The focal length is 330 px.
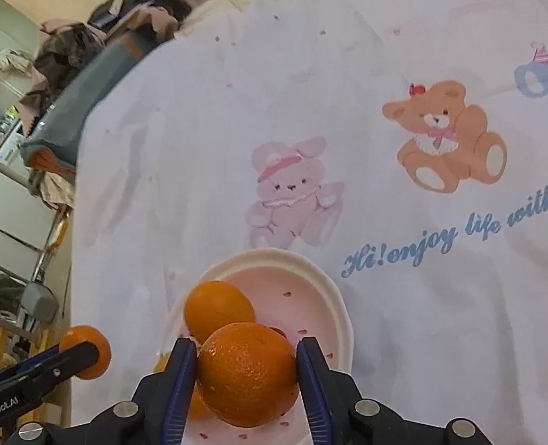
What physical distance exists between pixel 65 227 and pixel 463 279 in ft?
8.643

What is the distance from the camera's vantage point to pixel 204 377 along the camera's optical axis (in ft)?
0.355

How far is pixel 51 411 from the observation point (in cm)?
106.7

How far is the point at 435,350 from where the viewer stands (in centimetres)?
18.8

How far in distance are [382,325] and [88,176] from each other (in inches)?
19.15

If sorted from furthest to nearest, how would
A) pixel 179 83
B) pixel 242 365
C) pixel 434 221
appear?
pixel 179 83 → pixel 434 221 → pixel 242 365

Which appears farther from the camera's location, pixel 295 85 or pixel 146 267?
pixel 295 85

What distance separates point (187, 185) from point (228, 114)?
12.1 cm

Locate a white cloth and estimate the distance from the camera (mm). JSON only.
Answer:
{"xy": [474, 336], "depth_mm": 177}

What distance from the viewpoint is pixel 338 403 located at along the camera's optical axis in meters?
0.076

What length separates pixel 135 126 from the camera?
0.536 meters

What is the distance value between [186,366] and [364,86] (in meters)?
0.359

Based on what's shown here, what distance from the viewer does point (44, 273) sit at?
201.4 cm

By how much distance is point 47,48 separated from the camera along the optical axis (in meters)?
0.636

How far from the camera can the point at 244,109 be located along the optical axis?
0.445m

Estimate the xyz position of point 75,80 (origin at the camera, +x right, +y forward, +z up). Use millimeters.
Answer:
(-411, 567, 320)

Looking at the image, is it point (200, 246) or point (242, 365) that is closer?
point (242, 365)

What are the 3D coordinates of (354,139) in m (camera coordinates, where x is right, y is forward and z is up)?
(0.083, 0.324, 0.086)
